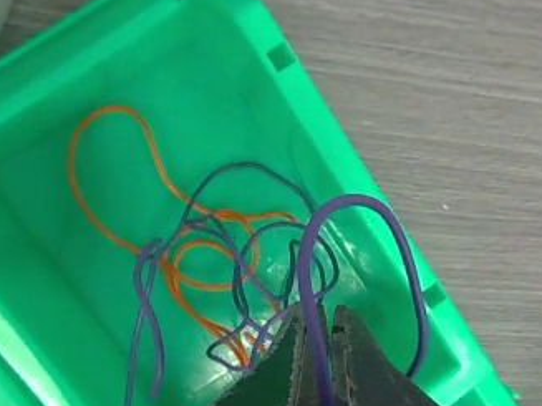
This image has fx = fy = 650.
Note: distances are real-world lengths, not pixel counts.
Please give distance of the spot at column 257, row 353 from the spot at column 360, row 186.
4.1 inches.
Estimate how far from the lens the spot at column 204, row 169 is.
10.7 inches.
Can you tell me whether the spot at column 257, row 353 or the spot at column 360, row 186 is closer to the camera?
The spot at column 360, row 186.
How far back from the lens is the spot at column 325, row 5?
11.0 inches.
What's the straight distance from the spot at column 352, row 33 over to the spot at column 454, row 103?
2.2 inches.
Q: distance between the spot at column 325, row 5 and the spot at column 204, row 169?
3.4 inches.
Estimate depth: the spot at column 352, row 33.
11.1 inches.
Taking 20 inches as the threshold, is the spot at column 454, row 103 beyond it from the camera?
Nope.
